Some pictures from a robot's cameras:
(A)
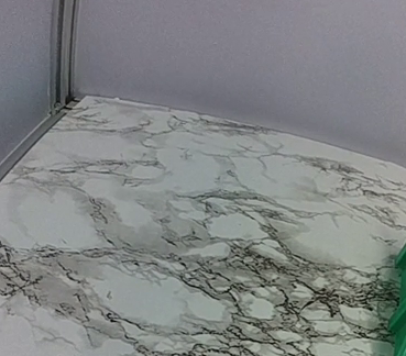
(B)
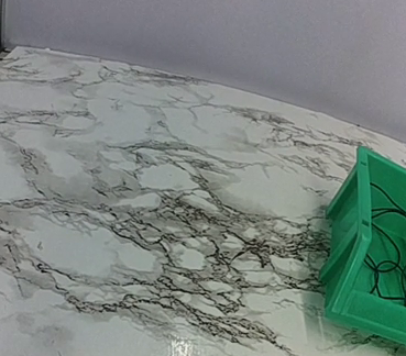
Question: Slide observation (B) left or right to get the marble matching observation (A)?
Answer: right

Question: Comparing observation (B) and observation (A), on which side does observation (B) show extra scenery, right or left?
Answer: right

